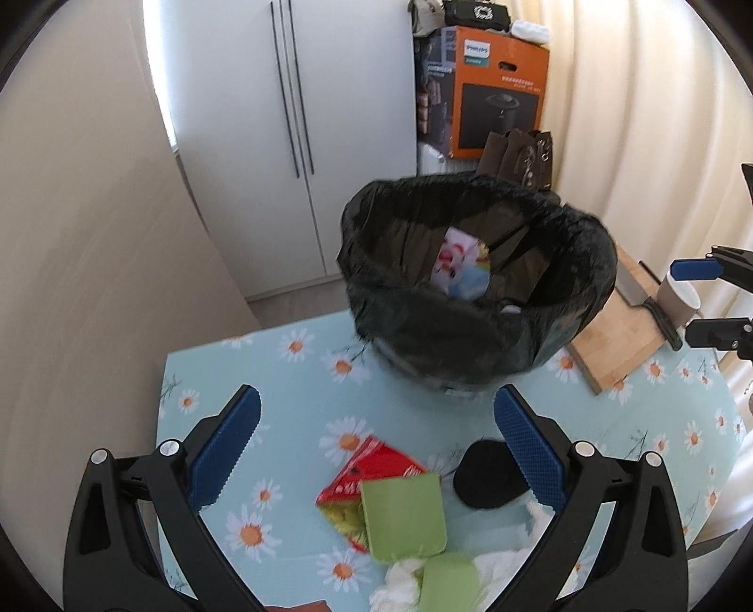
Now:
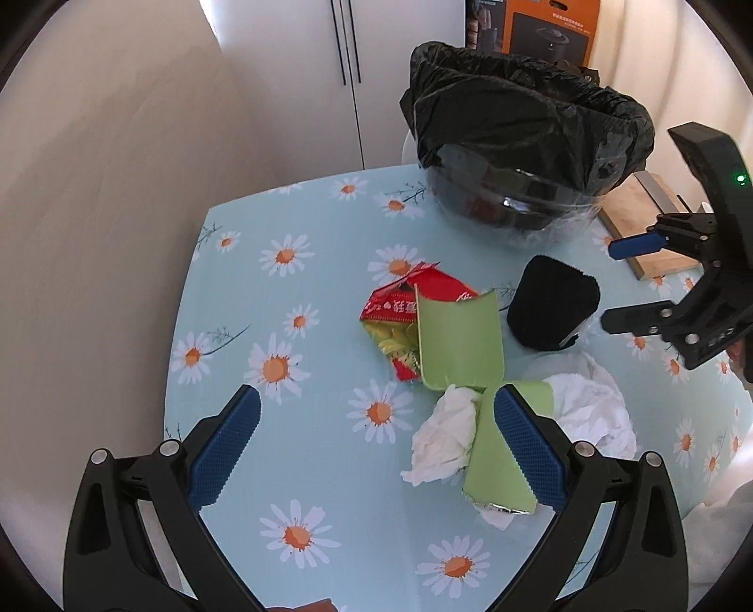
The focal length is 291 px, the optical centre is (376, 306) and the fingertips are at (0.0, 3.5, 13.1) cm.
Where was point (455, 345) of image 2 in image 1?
[401, 522]
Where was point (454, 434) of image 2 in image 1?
[400, 600]
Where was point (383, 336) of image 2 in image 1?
[337, 519]
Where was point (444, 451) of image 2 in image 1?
[394, 608]
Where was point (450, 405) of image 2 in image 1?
[395, 579]
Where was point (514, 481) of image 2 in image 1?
out of view
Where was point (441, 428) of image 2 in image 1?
[389, 595]
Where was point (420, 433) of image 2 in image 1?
[373, 597]
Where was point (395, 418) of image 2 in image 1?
[356, 575]
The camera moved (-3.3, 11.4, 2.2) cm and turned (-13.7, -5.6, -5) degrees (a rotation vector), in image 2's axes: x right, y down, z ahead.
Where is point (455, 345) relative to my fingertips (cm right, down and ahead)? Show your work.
Same point in image 1: (401, 522)
Lens distortion: too large to triangulate
Depth ≈ 23.0 cm
Right of the camera ≈ 6.5 cm
Down from the camera ≈ 3.2 cm
From the fingertips = (right, down, depth) − fingertips = (6.5, 3.2, 23.0) − (0.0, 3.5, 13.1) = (6.5, -0.3, 9.9) cm
Between the fingers? no
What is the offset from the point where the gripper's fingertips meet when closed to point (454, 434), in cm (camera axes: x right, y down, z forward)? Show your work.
Same point in image 1: (400, 600)
Lens distortion: too large to triangulate
Depth ≈ 17.0 cm
Right of the camera ≈ 5.1 cm
Down from the camera ≈ 8.3 cm
From the fingertips = (right, down, depth) − fingertips = (5.1, 8.3, 17.0) − (0.0, 3.5, 13.1) = (5.1, 4.8, 3.9) cm
Between the fingers? no
